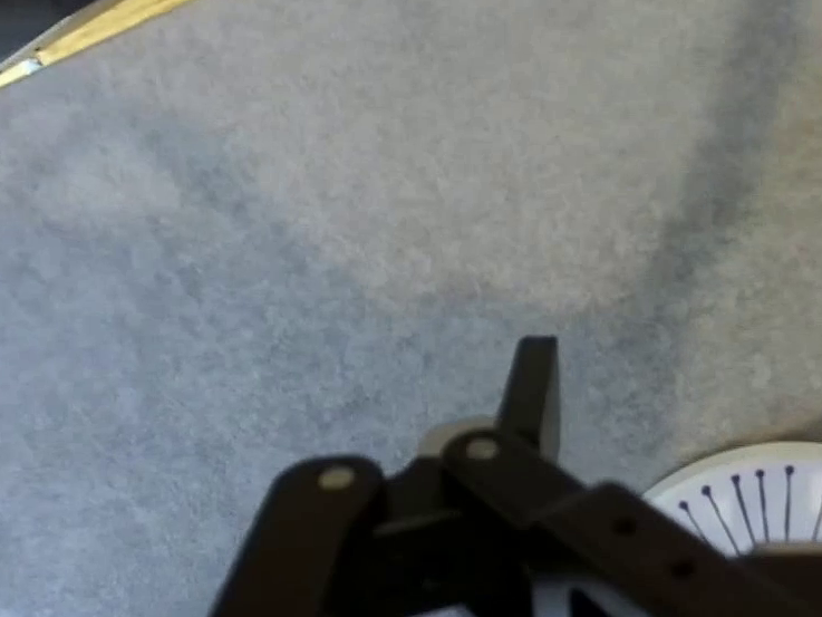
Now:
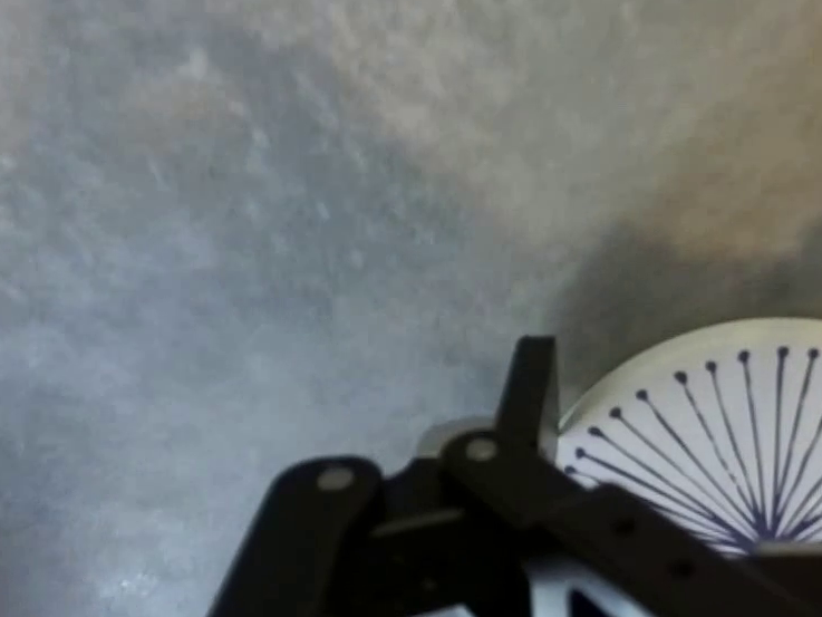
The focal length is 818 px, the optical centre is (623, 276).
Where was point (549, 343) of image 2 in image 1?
on the gripper
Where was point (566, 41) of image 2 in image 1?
hidden
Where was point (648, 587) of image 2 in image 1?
on the gripper
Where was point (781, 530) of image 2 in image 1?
out of view
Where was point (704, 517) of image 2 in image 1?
out of view
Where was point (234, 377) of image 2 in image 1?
out of view
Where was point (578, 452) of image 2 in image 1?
out of view
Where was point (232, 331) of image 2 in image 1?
out of view
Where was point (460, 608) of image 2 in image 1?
on the gripper
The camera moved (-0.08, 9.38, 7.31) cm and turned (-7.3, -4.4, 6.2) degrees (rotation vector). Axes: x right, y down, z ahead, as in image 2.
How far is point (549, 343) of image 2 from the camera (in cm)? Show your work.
Same point in image 1: it moves with the camera, so can't triangulate
Depth ≈ 15.0 cm
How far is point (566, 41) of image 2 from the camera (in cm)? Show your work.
Same point in image 1: hidden, so can't triangulate
Depth ≈ 13.9 cm
